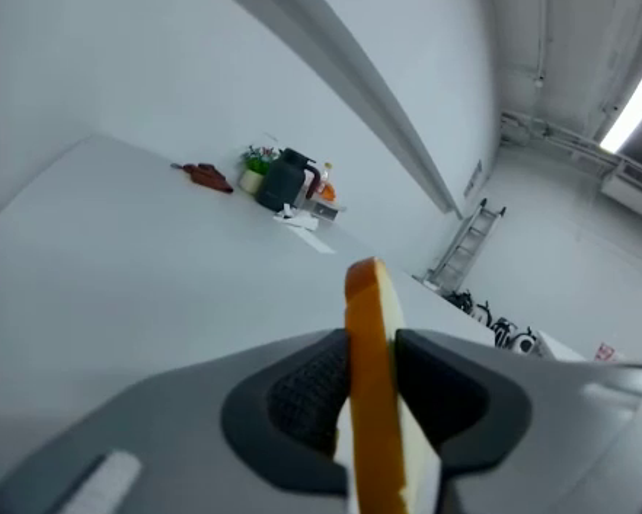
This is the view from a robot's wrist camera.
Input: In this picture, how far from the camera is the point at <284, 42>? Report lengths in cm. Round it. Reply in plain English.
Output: In camera coordinates, the point at <284, 42> has a depth of 59 centimeters.
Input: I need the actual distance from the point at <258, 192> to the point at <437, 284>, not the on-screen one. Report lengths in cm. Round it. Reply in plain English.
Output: Taking depth into account, the point at <258, 192> and the point at <437, 284> are 317 centimeters apart.
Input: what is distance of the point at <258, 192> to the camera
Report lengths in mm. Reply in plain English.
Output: Relative to the camera, the point at <258, 192> sits at a depth of 738 millimeters.
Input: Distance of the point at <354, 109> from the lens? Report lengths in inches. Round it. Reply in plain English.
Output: The point at <354, 109> lies at roughly 37 inches from the camera.
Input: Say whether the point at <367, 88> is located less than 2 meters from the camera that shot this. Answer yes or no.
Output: yes
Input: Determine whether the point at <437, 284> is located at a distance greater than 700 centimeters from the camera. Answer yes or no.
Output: no
